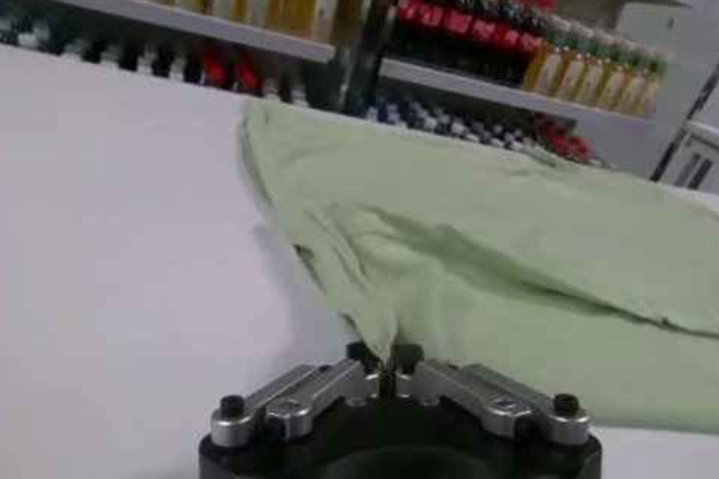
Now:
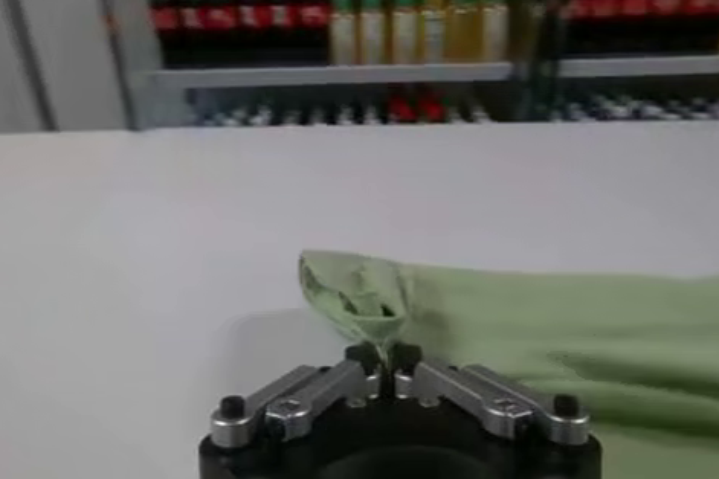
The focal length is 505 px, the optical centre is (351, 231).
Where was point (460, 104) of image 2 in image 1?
[281, 79]
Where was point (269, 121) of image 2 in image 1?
[45, 44]
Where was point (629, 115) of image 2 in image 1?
[439, 128]
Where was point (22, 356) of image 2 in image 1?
out of view
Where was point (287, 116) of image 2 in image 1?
[70, 44]
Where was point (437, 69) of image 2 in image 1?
[258, 34]
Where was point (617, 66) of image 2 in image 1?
[434, 77]
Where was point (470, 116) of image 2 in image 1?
[289, 95]
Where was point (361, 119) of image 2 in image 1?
[165, 70]
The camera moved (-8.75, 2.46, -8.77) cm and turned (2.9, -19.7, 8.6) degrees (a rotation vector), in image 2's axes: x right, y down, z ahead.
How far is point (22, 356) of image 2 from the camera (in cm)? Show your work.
Same point in image 1: out of view, so can't triangulate
Estimated depth ≈ 27.2 cm
